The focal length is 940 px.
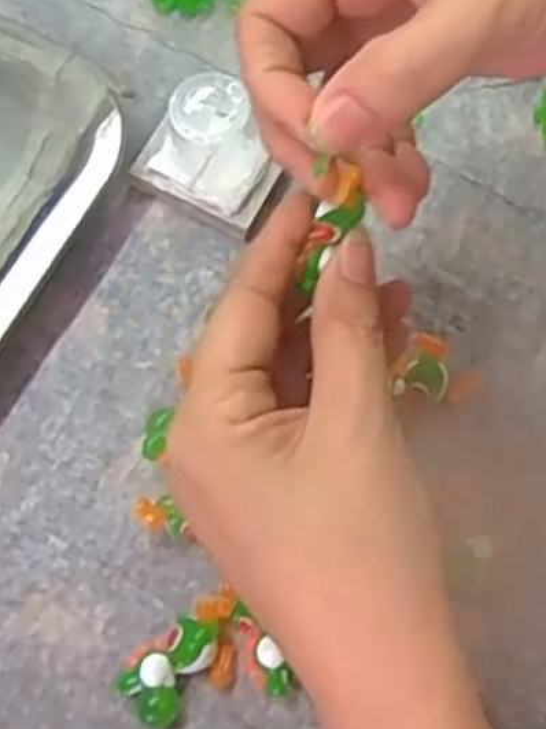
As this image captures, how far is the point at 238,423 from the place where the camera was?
9.33 inches

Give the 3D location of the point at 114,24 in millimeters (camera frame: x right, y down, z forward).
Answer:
(-64, -138, 366)

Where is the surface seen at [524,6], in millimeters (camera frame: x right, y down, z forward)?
(60, -84, 210)

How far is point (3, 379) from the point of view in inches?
13.19

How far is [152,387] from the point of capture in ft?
1.09

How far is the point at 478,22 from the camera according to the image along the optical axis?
20.8 cm

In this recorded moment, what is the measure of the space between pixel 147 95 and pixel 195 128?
2.59 inches

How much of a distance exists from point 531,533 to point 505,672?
42mm

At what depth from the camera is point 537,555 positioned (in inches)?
12.45

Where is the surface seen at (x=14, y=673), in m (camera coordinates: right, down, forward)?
(-0.079, 0.092, 0.314)

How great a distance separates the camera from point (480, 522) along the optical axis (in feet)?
1.04

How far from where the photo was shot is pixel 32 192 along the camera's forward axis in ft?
1.13

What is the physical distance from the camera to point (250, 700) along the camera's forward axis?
311mm

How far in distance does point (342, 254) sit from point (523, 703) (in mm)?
154

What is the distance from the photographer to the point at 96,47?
0.36 metres
